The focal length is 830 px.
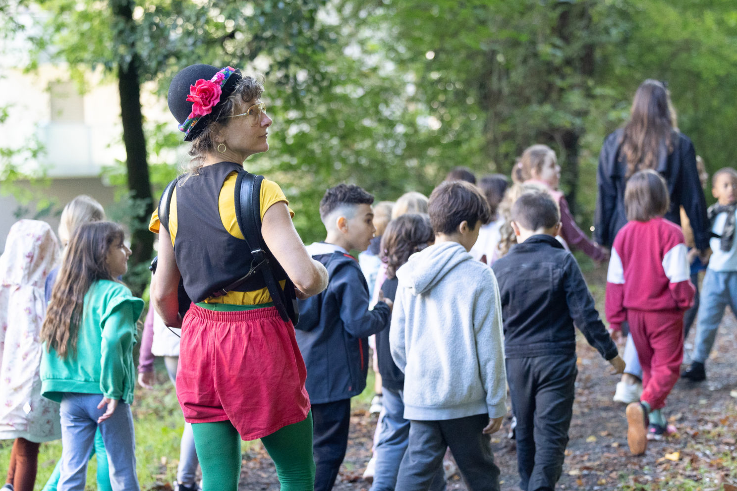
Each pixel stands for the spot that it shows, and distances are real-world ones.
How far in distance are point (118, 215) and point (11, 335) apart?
5.29 m

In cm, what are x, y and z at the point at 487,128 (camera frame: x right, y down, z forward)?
(200, -197, 1413)

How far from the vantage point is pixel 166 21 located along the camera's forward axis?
9629mm

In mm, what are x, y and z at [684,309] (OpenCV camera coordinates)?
(2045, 415, 5445)

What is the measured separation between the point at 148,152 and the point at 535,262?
10.5 meters

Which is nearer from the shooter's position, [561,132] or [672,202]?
[672,202]

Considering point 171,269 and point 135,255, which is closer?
point 171,269

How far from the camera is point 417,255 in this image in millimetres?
3793

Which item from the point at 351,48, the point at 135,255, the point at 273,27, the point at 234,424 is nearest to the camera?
the point at 234,424

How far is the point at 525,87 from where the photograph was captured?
13.8 m

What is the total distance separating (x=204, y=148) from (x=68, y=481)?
1.85m

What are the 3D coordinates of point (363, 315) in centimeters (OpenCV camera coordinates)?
(-3, 33, 390)

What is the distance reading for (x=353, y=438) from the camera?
6.54 m

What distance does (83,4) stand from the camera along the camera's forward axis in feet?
43.4

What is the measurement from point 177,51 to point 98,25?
365cm

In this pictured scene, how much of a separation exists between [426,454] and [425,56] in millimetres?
10422

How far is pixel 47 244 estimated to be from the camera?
4550mm

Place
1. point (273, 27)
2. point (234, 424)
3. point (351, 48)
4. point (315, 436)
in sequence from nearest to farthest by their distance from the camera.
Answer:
point (234, 424) → point (315, 436) → point (273, 27) → point (351, 48)

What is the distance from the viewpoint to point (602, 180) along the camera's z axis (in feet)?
21.7

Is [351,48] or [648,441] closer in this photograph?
[648,441]

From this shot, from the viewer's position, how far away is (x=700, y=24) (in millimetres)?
15304

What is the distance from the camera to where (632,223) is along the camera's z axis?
18.5ft

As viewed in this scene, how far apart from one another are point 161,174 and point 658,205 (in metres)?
9.32
